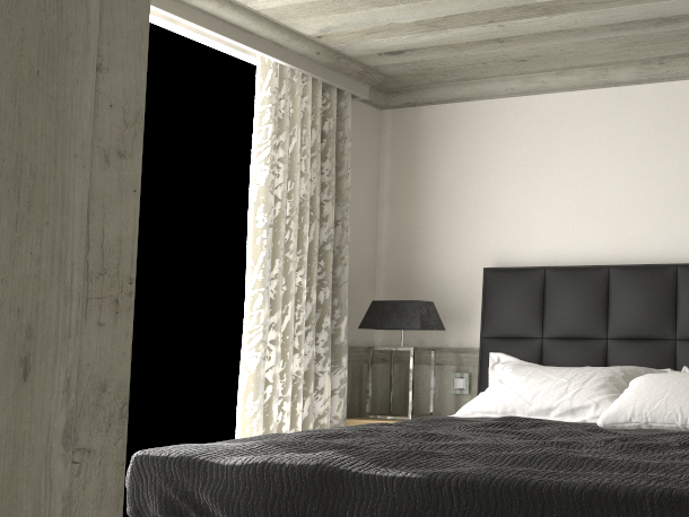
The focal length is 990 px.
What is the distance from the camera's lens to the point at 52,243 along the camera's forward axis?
1.07 metres

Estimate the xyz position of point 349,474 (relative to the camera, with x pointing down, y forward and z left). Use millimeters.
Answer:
(642, 2985, -18)

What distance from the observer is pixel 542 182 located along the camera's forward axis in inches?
230

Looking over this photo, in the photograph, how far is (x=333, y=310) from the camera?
5867 mm

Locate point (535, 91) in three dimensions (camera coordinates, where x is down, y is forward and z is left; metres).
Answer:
(-1.01, 5.89, -1.15)

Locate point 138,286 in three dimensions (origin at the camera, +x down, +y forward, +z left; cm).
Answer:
(13, 497, 96)

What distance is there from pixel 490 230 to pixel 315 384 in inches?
55.0

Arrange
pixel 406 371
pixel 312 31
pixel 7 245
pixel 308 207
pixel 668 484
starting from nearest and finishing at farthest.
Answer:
pixel 7 245
pixel 668 484
pixel 312 31
pixel 308 207
pixel 406 371

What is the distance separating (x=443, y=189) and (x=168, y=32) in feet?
6.39

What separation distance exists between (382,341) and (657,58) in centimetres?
247

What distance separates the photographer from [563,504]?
2579 mm

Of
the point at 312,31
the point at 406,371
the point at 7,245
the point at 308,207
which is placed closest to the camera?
the point at 7,245

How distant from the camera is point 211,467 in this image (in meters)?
3.28

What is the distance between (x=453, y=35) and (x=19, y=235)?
4.43m

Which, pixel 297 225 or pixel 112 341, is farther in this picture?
pixel 297 225

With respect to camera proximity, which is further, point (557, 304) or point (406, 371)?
point (406, 371)

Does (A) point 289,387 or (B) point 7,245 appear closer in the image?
(B) point 7,245

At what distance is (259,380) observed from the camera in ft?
17.4

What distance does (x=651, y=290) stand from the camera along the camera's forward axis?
526cm

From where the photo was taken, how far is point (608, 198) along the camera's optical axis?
5586mm

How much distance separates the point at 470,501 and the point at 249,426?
2.68 m

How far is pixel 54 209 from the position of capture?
107 centimetres

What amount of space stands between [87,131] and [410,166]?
531 cm
